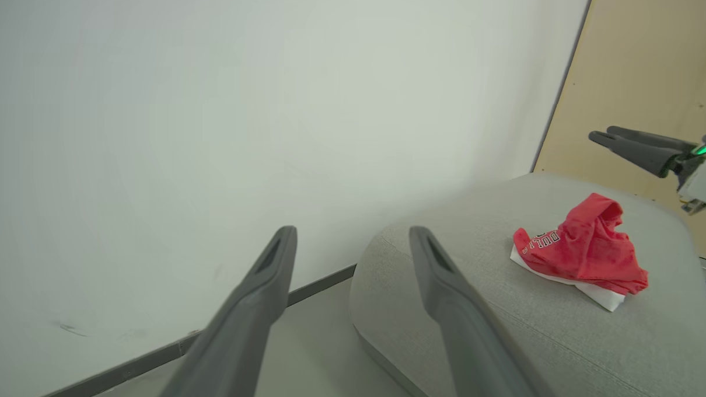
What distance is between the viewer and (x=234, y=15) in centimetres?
49.7

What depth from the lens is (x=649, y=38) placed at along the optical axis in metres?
1.229

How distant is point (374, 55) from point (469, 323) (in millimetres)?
744

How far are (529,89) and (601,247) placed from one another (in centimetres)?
126.5

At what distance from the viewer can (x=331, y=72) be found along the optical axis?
64.9 centimetres

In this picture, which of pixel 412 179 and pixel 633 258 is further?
pixel 412 179

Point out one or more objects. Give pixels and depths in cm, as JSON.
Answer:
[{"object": "seat", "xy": [554, 369], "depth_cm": 33.9}, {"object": "tan panel", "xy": [645, 79], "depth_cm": 126.9}]

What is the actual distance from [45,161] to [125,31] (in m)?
0.222

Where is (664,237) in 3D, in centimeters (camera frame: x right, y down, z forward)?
(70.2, 8.5, 58.0)

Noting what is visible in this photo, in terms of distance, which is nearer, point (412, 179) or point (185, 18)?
point (185, 18)

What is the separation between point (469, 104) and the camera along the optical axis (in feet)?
3.496

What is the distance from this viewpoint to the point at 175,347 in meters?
0.616

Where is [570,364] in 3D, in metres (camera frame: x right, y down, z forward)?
(0.280, 0.213, 0.331)

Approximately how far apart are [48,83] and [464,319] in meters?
0.575

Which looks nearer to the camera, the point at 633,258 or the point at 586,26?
the point at 633,258

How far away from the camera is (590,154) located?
1472 millimetres

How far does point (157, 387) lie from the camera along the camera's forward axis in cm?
54.1

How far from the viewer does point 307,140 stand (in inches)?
26.50
